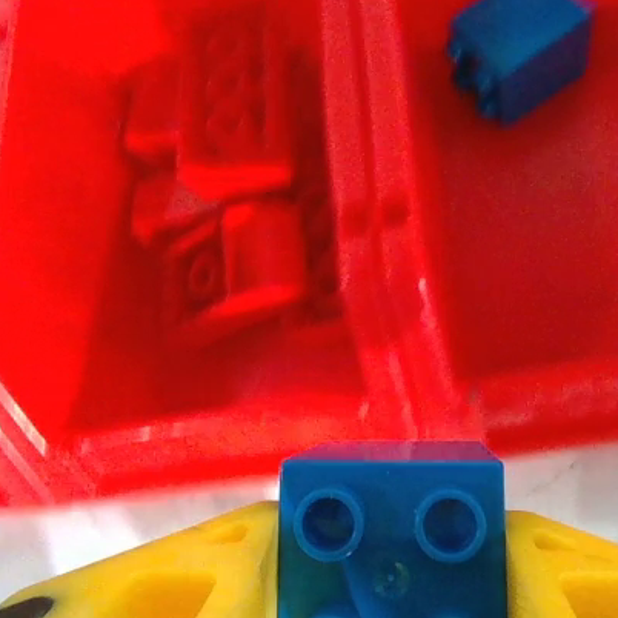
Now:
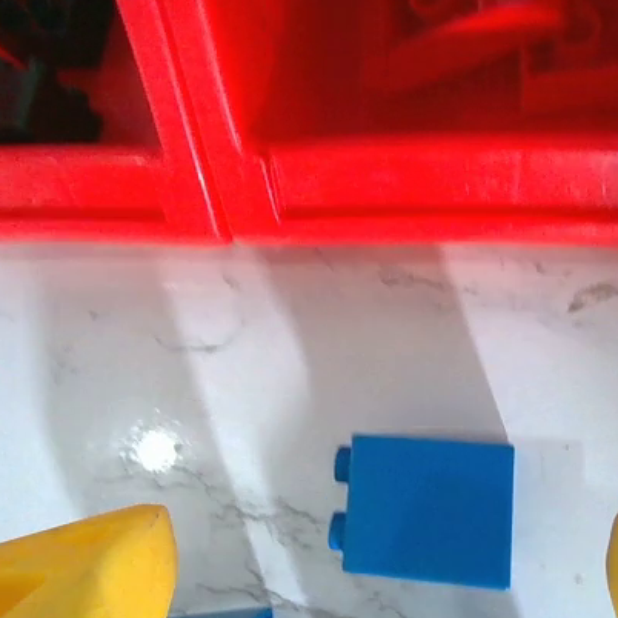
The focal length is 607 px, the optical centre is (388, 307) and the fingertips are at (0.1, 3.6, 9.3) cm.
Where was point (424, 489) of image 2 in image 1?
out of view
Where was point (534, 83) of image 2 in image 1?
[297, 334]
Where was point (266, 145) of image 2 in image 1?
[74, 438]
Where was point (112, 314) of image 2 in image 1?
[0, 564]
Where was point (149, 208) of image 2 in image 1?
out of view
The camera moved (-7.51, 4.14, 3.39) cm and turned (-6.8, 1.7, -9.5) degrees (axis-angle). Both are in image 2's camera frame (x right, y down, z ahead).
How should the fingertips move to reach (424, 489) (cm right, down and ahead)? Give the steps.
Match in image 1: out of view, so can't triangulate
Estimated depth ≈ 13.9 cm
Right of the camera = (x - centre x) × depth / focal length = (424 - 388) × 13.9 / 607 = 0.8 cm
Down from the camera = (y - centre y) × depth / focal length = (489 - 307) × 13.9 / 607 = 4.2 cm
From the fingertips = (right, down, depth) - fingertips = (0.8, 4.2, 13.9) - (0.1, 3.6, 9.3) = (0.7, 0.6, 4.6) cm
Between the fingers? no
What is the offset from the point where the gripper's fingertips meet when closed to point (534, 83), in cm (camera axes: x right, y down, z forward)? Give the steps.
Match in image 1: (297, 334)
Lens distortion: small
Without the rotation = (297, 334) rotated by (6.8, -1.7, 9.5) degrees = (281, 245)
Shift in x = 281 - 534 = -253 px
Pixels from centre = 281 - 388 = -107 px
Depth = (focal length × move right - pixels from centre × move ahead) / shift = (607 × (-7.51) - (-107) × 3.39) / (-253) = (-4558.57 - (-362.73)) / (-253) = -4195.84 / (-253) = 16.6 cm
Right of the camera = (x - centre x) × depth / focal length = (534 - 388) × 16.6 / 607 = 4.0 cm
Down from the camera = (y - centre y) × depth / focal length = (83 - 307) × 16.6 / 607 = -6.1 cm
From the fingertips = (right, down, depth) - fingertips = (4.0, -6.1, 16.6) - (0.1, 3.6, 9.3) = (3.9, -9.7, 7.3) cm
Between the fingers? no
